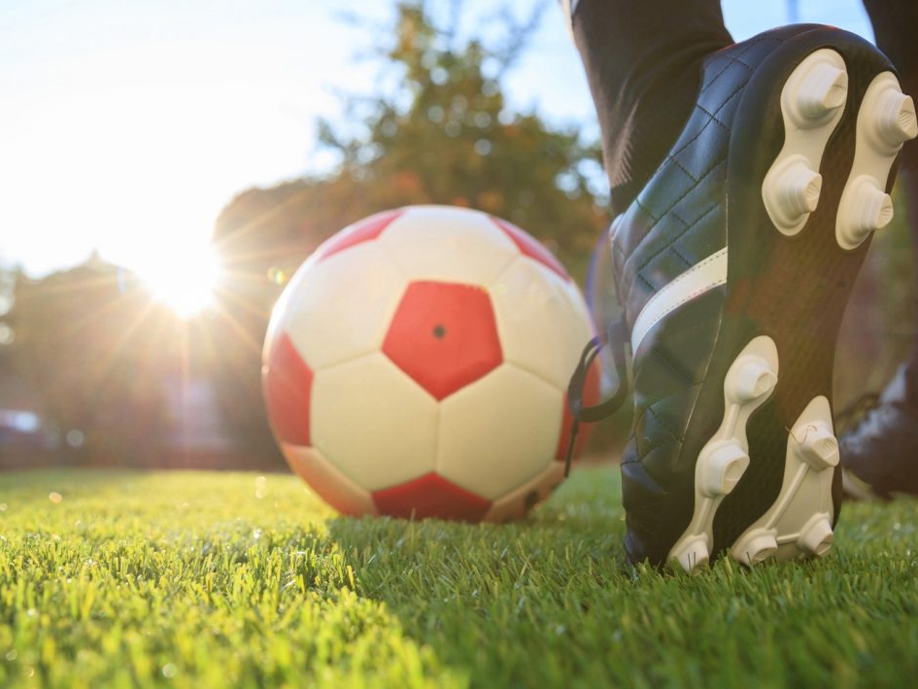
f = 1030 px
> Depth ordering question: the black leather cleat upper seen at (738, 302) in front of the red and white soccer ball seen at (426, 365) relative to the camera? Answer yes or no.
yes
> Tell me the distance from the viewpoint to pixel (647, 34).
0.500 m
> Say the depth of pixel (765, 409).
0.433 m
